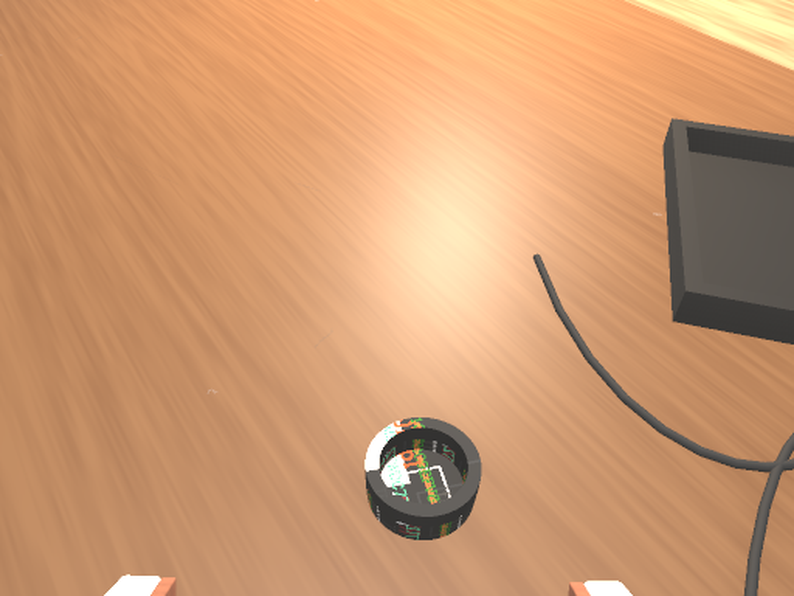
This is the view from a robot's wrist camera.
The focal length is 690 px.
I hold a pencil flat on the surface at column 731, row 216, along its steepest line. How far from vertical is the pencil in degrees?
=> around 90 deg
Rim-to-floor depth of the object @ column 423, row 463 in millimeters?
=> around 12 millimetres
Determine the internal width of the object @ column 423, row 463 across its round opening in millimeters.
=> around 29 millimetres
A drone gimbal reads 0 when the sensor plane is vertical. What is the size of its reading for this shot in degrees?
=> around 42 deg
